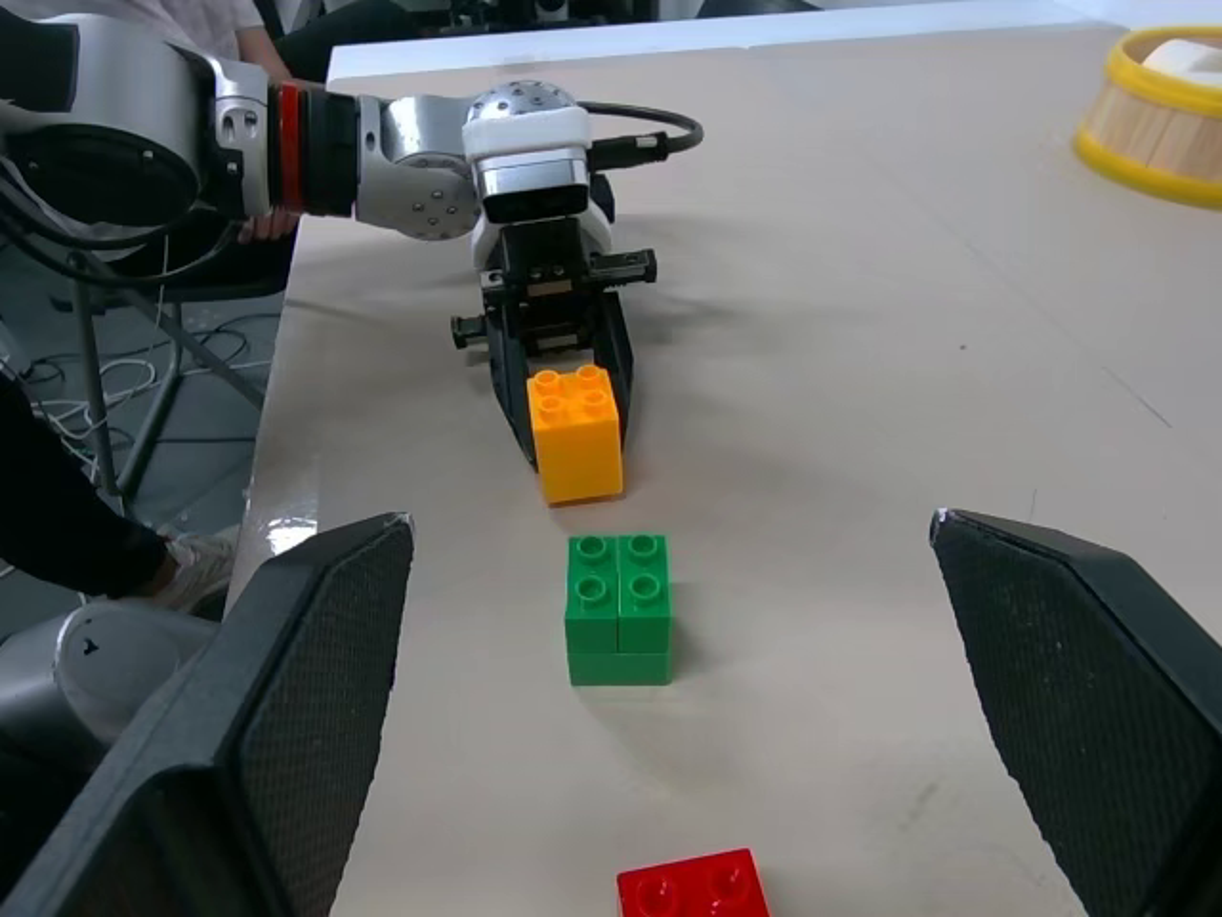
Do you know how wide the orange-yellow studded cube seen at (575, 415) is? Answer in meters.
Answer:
approx. 0.029 m
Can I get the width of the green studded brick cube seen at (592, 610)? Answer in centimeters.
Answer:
approx. 1.4 cm
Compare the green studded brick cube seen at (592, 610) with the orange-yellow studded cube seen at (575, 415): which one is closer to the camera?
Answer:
the green studded brick cube
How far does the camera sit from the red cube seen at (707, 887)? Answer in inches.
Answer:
approx. 6.4 in
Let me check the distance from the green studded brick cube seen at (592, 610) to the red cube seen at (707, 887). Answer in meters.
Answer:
approx. 0.076 m
